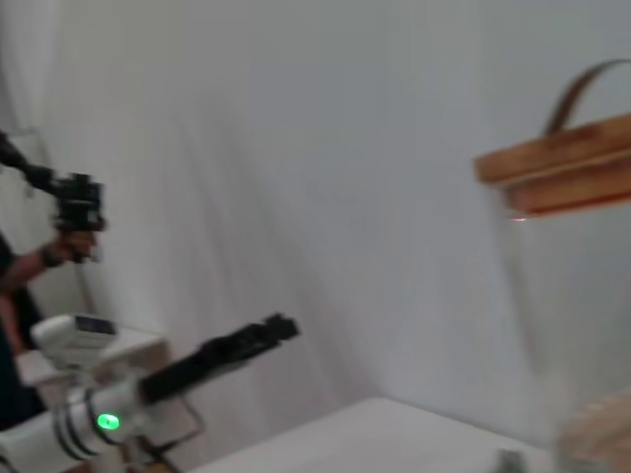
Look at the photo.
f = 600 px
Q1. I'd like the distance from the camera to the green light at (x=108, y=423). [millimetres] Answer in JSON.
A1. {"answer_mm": 644}

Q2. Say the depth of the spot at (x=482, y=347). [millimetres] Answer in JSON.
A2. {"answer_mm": 760}

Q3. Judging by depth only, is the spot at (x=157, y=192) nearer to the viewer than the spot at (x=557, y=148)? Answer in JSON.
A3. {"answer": false}

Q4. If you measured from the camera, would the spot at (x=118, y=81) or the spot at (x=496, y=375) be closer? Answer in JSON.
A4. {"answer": "spot at (x=496, y=375)"}

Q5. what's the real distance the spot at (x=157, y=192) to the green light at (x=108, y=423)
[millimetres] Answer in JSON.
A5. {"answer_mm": 1087}

